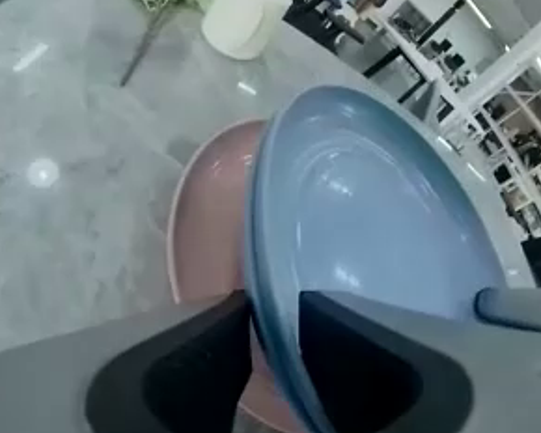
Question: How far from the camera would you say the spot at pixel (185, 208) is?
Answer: Estimated at 17.5 centimetres.

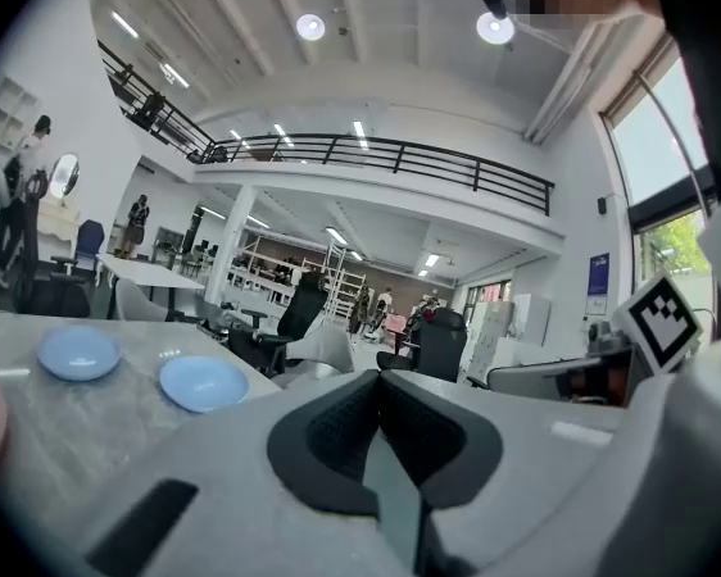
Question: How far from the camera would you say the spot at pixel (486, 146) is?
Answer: Estimated at 259.2 centimetres.

